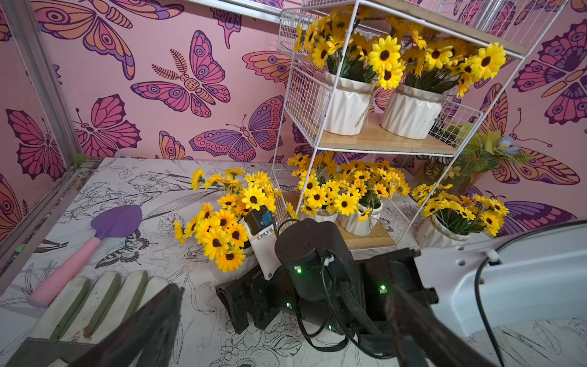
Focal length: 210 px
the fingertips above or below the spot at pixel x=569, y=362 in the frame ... Above
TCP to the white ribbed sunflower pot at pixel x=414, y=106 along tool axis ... 32.5 centimetres
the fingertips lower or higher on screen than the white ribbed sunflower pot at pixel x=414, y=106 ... Lower
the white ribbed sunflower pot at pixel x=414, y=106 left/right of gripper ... Right
